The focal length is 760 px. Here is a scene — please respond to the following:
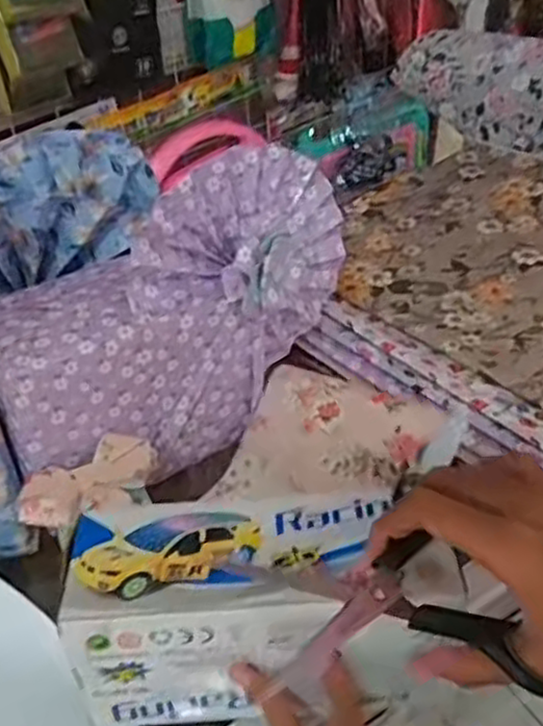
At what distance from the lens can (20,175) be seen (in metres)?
0.538

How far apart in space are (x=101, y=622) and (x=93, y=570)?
0.089 ft

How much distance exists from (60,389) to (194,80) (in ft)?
1.941

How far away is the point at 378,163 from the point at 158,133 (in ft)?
1.248

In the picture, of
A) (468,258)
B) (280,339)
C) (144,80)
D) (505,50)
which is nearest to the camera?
(280,339)

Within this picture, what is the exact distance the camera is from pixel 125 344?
46.7 centimetres

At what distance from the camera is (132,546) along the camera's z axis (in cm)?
38.4

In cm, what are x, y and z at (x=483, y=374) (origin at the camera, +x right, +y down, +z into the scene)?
(15.5, 0.9, 56.0)

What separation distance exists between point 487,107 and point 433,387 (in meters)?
0.412

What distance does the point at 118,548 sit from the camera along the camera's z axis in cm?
38.4

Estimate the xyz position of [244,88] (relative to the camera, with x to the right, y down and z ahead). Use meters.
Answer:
(-0.035, -0.357, 0.995)

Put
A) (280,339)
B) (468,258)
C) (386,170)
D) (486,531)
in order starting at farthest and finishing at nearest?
(386,170), (468,258), (280,339), (486,531)

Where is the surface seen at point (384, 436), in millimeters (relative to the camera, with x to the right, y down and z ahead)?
(74, 49, 502)

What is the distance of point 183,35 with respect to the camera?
2.967 feet

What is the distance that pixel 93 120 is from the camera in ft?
2.803

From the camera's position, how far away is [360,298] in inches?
25.38

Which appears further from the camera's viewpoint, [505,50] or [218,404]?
[505,50]

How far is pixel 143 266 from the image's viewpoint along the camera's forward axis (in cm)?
47.4

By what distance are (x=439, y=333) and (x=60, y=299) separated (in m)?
0.291

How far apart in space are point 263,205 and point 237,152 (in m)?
0.042

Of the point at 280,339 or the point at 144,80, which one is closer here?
the point at 280,339

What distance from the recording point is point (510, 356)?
57.0 cm

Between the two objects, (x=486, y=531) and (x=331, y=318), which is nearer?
(x=486, y=531)
